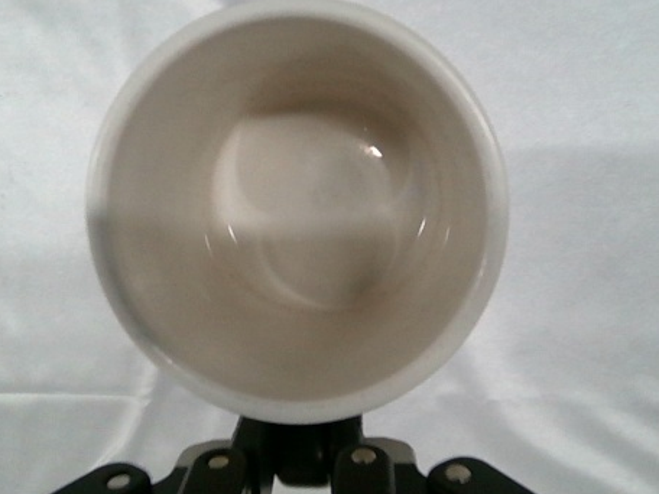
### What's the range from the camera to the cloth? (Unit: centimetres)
33.5 centimetres

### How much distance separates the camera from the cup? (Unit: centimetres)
19.9 centimetres

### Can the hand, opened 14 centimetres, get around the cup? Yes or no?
Yes

